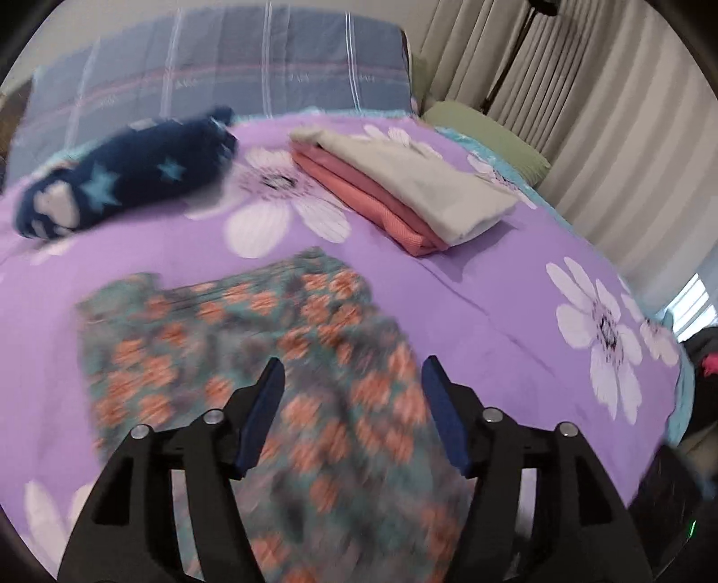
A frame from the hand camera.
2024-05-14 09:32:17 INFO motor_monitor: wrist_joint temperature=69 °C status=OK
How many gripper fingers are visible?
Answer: Two fingers
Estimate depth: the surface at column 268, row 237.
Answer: ~240 millimeters
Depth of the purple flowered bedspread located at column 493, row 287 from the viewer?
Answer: ~259 millimeters
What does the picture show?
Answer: A gripper is held over a flowered garment on a purple floral bedspread, with folded cloths, a dark blue starry fabric item and pillows further back.
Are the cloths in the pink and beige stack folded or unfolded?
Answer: Folded
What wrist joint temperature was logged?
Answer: The logged wrist joint temperature was 69 °C.
